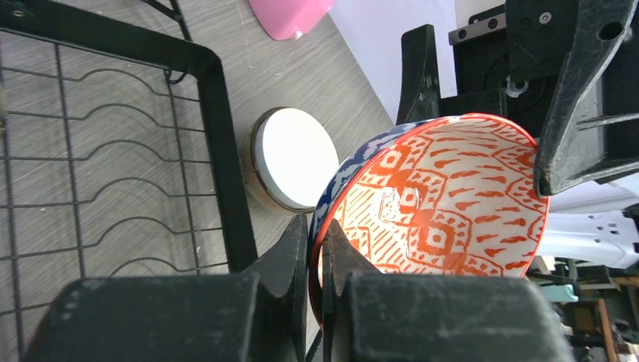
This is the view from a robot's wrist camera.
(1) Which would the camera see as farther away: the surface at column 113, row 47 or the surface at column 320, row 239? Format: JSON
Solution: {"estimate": "surface at column 113, row 47"}
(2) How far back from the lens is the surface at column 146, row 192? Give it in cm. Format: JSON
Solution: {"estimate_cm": 29.8}
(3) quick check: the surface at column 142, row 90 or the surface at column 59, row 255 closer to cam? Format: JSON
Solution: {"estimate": "surface at column 59, row 255"}
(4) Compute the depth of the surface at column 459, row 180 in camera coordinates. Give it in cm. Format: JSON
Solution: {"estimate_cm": 15.7}
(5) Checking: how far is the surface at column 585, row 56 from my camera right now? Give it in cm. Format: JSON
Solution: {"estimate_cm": 14.0}
